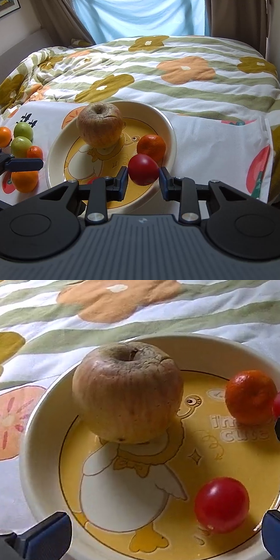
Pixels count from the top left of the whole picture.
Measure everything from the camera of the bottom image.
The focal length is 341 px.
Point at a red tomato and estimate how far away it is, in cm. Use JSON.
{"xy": [221, 505], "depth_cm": 18.4}
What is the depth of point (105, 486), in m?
0.22
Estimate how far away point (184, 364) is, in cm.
28.0
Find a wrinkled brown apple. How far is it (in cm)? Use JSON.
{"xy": [128, 391], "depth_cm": 19.5}
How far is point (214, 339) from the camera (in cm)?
26.6
